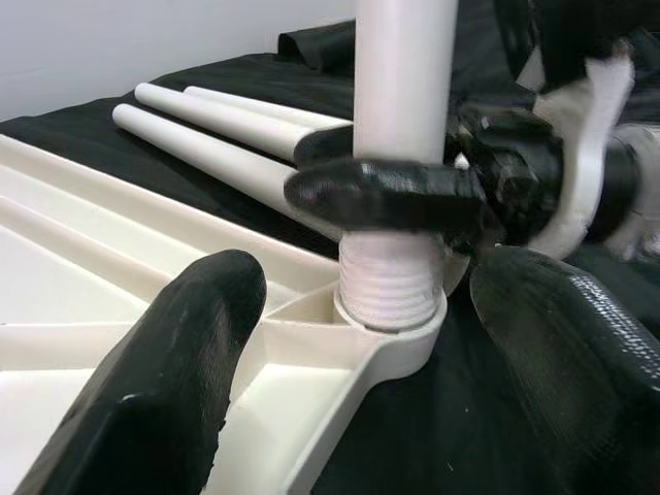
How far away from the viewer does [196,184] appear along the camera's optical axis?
0.333 metres

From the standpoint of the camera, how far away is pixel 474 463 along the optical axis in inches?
6.89

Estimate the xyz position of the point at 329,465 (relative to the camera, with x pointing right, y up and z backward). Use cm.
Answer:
(-0.2, -8.7, -16.6)

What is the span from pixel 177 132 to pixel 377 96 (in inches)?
10.08

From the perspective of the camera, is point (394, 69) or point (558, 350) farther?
point (394, 69)

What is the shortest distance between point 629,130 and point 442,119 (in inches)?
2.93

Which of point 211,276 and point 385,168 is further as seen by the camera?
point 385,168

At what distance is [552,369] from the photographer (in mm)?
70

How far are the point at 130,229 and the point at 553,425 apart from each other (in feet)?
0.795

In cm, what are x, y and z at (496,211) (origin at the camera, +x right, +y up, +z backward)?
(5.8, 1.2, -15.1)

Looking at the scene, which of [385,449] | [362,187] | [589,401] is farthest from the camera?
[385,449]

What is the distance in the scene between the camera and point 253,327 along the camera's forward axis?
0.095 m

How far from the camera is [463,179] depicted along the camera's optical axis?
135 millimetres

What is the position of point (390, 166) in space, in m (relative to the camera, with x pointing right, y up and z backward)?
(0.017, 0.024, -0.129)

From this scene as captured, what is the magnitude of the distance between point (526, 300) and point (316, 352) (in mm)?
114

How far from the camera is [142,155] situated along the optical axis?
1.271 feet

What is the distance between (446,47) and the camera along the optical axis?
13.1 centimetres

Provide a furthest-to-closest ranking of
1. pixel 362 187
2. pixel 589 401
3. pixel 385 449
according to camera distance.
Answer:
pixel 385 449 → pixel 362 187 → pixel 589 401

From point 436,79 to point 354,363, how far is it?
115 millimetres

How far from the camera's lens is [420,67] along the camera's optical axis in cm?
13.1

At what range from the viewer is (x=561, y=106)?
14.8 cm

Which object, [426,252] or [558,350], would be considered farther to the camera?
[426,252]

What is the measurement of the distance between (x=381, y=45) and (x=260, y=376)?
132mm
